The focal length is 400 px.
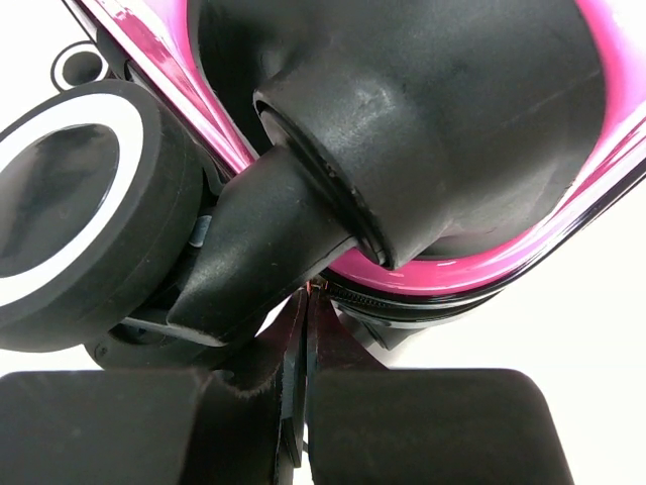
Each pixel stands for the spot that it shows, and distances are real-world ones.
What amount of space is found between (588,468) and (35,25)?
617 millimetres

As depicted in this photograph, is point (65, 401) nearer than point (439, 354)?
Yes

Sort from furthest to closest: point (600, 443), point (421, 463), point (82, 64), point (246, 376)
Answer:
point (82, 64), point (600, 443), point (246, 376), point (421, 463)

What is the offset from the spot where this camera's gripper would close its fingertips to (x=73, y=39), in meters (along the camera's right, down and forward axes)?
(-0.258, -0.227, 0.257)

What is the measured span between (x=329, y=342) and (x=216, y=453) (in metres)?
0.056

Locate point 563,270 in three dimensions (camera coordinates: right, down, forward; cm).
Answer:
(15.4, 2.0, 25.3)

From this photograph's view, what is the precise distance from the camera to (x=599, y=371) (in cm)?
22.8

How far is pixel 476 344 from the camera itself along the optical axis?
24.8 centimetres

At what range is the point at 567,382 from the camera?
0.753 feet

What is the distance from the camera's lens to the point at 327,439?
0.029 metres

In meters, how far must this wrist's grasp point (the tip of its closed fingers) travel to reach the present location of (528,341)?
0.167

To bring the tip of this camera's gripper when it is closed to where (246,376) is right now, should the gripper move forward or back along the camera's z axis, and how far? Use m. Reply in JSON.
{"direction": "back", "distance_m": 0.079}

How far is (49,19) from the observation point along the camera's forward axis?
0.420 metres

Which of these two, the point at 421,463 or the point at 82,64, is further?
the point at 82,64

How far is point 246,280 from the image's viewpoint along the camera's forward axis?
0.081 m

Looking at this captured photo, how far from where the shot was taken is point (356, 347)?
0.088 m

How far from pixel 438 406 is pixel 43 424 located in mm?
30

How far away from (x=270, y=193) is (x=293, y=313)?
4.5 centimetres

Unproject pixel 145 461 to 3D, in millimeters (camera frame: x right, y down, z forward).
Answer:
(-13, 16, 28)

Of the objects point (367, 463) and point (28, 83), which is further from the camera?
point (28, 83)

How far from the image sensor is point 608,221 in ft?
0.853

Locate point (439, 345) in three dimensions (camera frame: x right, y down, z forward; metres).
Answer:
(0.073, 0.067, 0.251)

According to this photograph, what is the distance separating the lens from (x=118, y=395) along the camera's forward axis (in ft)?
0.102

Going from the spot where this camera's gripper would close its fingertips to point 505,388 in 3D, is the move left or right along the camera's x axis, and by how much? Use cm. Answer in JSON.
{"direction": "right", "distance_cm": 2.0}

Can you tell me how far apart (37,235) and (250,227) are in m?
0.043

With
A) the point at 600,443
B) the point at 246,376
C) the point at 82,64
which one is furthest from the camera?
the point at 82,64

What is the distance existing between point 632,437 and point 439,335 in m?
0.116
